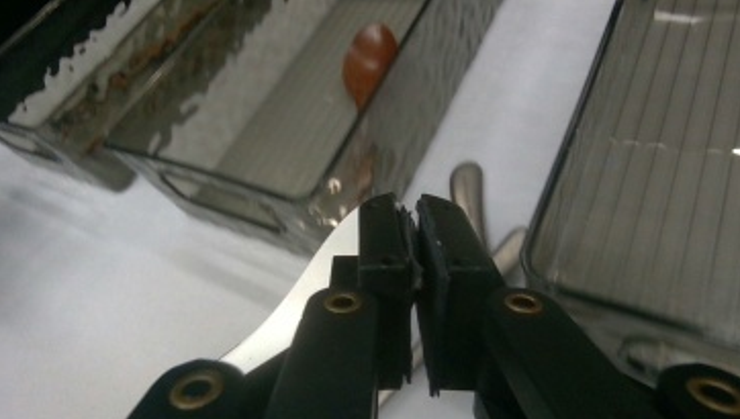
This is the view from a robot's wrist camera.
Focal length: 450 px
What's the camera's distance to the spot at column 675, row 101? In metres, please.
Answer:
I'd say 0.239m.
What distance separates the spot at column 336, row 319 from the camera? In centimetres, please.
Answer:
The depth is 6.8cm.
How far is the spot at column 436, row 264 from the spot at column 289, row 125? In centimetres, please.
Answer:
26.3cm
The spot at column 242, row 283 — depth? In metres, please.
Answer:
The camera is 0.261m from the spot at column 242, row 283.
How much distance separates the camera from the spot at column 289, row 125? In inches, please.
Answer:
Maybe 12.7in.
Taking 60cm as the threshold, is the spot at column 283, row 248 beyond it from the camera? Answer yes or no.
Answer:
no
